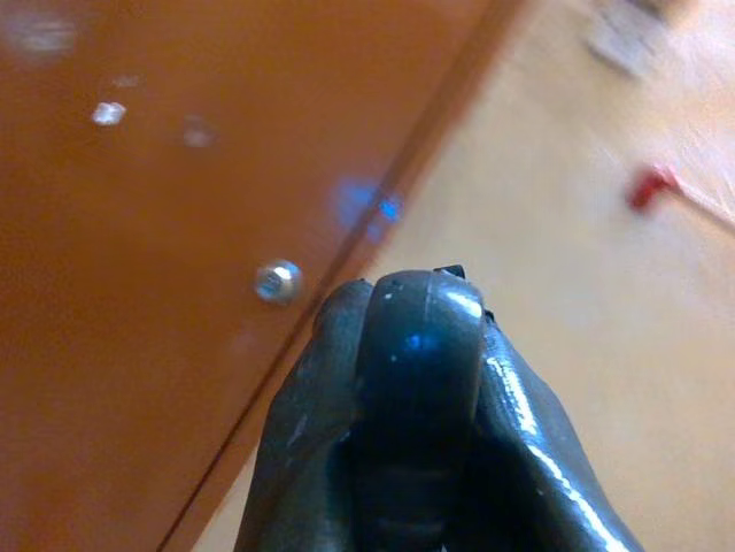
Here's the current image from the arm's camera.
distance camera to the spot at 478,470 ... 6.1 centimetres
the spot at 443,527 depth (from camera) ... 6.3 centimetres
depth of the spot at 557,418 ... 6.6 centimetres
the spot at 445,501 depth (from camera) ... 6.2 centimetres
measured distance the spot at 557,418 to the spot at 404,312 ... 2.7 centimetres
